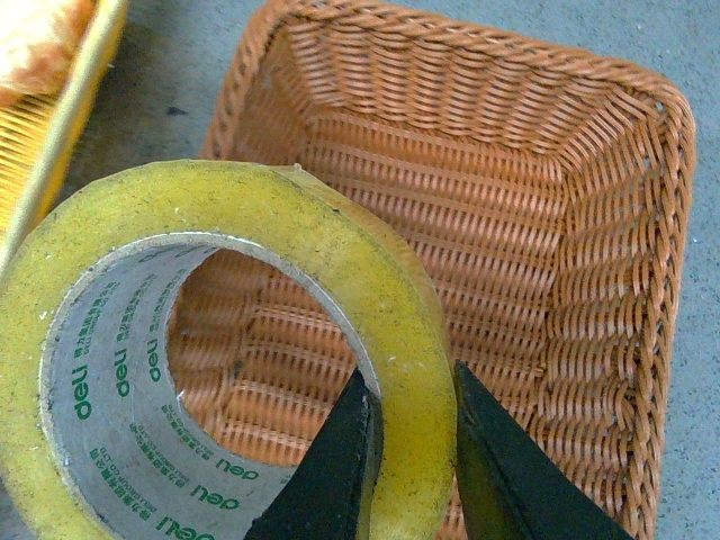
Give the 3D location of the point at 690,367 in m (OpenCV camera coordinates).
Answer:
(0.200, 0.056, 0.269)

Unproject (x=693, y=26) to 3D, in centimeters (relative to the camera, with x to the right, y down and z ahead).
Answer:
(24.4, -18.2, 32.6)

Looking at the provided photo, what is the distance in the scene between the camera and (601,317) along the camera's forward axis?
0.230 m

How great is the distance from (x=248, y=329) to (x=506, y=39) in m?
0.208

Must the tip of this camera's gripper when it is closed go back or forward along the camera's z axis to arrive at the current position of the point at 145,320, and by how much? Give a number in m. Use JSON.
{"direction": "forward", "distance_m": 0.026}

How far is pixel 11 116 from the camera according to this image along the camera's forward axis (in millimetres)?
270

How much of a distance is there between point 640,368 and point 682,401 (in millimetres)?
92

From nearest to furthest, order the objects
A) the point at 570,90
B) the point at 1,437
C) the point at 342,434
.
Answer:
the point at 342,434
the point at 1,437
the point at 570,90

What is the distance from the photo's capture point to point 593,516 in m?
0.060

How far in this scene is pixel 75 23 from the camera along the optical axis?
25.0 centimetres

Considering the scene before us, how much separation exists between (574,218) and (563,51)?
0.304 feet

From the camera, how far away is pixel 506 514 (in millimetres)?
61

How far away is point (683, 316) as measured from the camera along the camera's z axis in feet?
0.905

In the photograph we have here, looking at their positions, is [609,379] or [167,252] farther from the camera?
[609,379]

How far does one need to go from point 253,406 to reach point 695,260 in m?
0.287

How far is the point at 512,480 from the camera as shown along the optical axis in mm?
65

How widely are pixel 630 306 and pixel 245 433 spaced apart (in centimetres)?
20.6

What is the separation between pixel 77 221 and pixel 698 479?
0.327 m

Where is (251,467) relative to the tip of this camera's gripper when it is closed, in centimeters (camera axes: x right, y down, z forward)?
(-4.1, 3.5, 3.3)

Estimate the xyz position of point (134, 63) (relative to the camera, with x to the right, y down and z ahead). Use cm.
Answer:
(-15.0, -14.0, 29.4)

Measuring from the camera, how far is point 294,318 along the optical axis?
250 mm

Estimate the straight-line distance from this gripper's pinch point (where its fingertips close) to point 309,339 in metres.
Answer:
0.153

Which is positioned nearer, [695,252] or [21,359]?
[21,359]

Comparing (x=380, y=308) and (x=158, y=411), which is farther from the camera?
(x=158, y=411)

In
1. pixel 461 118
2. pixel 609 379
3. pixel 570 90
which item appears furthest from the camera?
pixel 461 118

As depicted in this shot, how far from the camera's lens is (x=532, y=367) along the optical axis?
0.251m

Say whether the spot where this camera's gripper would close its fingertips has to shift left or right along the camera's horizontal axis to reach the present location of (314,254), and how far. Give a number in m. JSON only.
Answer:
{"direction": "left", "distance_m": 0.017}
